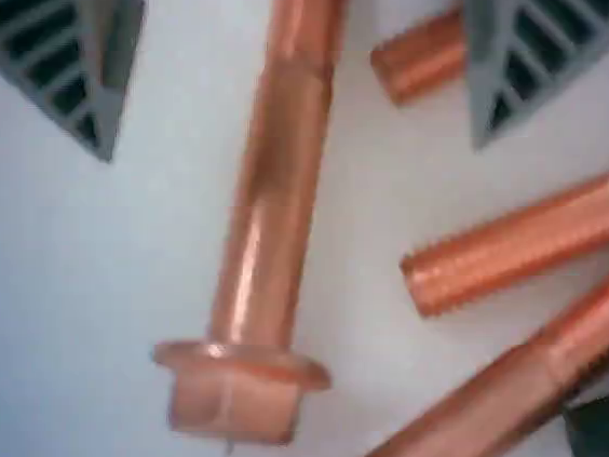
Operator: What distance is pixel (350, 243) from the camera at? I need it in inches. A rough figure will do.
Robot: 6 inches
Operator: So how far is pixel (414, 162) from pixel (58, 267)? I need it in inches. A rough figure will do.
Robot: 5 inches
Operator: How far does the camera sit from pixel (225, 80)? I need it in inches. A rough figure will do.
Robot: 7 inches
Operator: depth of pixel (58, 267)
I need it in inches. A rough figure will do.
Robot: 7 inches
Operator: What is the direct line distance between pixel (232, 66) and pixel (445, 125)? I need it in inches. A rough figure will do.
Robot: 3 inches
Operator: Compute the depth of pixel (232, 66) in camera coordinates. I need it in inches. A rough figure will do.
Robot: 7 inches
